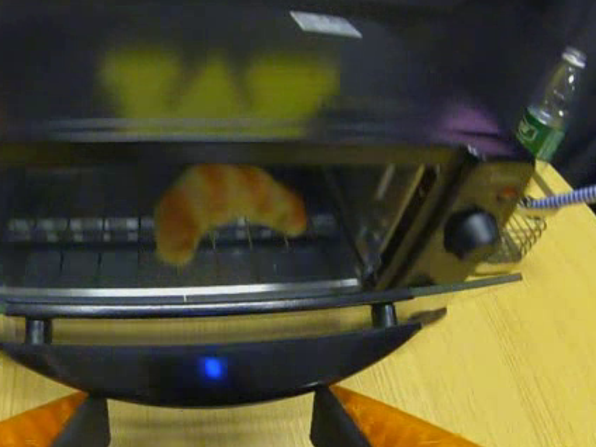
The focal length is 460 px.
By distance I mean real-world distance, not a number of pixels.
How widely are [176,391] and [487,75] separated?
2.506 ft

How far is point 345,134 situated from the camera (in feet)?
0.663

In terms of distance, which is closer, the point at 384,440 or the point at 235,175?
the point at 384,440

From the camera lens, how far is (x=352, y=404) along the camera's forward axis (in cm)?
13.9

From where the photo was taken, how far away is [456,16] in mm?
607

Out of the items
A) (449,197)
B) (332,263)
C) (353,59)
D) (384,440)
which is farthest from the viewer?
(332,263)

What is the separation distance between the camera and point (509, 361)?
1.176 feet

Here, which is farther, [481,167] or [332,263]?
[332,263]

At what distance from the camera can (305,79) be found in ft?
0.787

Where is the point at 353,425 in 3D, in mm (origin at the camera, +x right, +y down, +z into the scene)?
(19, 70, 124)

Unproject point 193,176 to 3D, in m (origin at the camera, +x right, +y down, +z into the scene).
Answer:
(-0.072, -0.037, 0.304)

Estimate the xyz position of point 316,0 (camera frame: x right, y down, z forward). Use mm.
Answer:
(37, -343, 546)

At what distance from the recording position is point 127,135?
0.168 metres

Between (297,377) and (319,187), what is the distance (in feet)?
0.830

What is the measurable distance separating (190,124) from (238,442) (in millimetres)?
229

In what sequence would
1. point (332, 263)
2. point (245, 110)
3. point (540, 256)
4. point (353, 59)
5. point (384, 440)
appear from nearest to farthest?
point (384, 440) → point (245, 110) → point (353, 59) → point (332, 263) → point (540, 256)

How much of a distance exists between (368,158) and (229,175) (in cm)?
13.1

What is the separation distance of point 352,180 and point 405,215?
75mm

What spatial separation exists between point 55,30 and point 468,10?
60.7 cm

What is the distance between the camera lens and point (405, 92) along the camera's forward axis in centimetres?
25.5

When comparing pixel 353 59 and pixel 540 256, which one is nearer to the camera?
pixel 353 59

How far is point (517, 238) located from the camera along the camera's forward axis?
46.3 centimetres

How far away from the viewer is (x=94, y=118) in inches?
6.82
